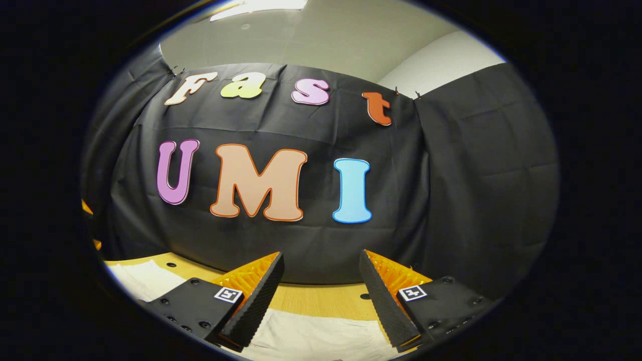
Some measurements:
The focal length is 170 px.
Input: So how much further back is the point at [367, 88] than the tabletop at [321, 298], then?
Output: approximately 305 millimeters
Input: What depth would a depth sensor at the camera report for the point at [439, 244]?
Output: approximately 596 millimeters
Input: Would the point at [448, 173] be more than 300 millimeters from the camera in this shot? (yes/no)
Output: yes
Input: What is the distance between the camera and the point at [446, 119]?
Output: approximately 640 millimeters
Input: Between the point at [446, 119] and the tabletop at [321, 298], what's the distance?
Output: approximately 1190 millimeters
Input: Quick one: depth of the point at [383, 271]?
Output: approximately 107 millimeters
